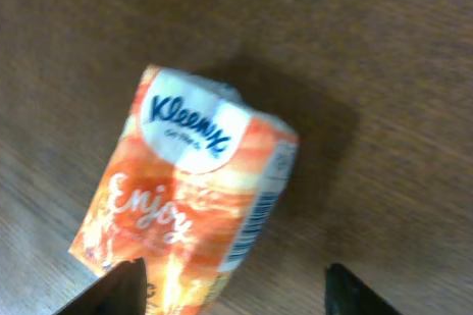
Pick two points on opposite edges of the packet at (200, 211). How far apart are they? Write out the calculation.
Actual span ≈ 5.4 cm
Endpoints: (109, 161), (253, 241)
Span in pixels = √((253 - 109)² + (241 - 161)²) = 165 px
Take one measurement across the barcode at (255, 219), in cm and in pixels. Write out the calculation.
Actual span ≈ 2.5 cm
Endpoints: (232, 261), (271, 193)
Span in pixels = √((271 - 232)² + (261 - 193)²) = 78 px
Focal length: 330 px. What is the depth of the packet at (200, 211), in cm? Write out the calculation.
Distance from the camera = focal length × actual span / span in pixels = 330 × 5.4 / 165 = 10.8 cm
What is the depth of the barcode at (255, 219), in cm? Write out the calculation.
Distance from the camera = focal length × actual span / span in pixels = 330 × 2.5 / 78 = 10.6 cm
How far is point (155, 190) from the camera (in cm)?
10.5
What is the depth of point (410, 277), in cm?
10.1
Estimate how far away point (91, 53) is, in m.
0.147
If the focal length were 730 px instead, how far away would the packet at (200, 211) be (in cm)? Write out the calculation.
Distance from the camera = focal length × actual span / span in pixels = 730 × 5.4 / 165 = 23.9 cm
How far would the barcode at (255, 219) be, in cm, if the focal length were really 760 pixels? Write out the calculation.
Distance from the camera = focal length × actual span / span in pixels = 760 × 2.5 / 78 = 24.4 cm
